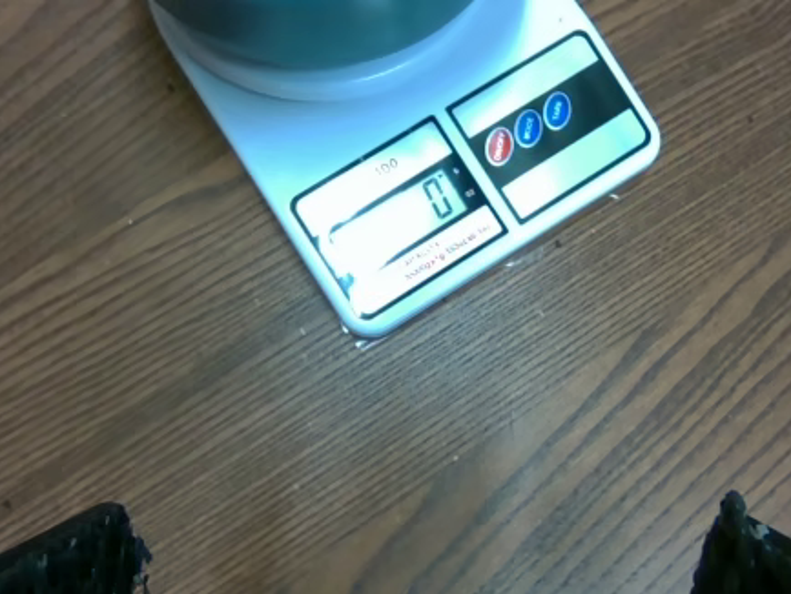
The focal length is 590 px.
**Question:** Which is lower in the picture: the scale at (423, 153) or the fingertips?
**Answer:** the fingertips

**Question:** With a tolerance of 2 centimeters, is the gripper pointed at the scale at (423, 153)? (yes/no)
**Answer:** no

